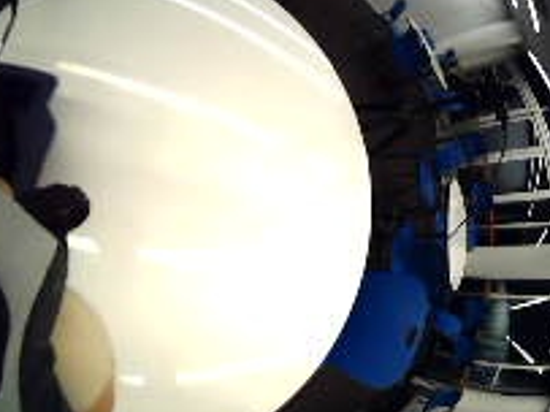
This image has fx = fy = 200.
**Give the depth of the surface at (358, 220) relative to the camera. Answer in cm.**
Approximately 50.9 cm.

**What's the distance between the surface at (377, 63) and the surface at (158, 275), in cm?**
My estimate is 334.1 cm.

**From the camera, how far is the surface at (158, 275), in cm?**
The camera is 23.0 cm from the surface at (158, 275).

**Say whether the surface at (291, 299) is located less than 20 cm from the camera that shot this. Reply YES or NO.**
NO

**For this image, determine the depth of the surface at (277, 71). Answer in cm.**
Looks like 37.2 cm.

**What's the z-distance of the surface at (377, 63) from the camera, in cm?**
Looks like 233.1 cm.

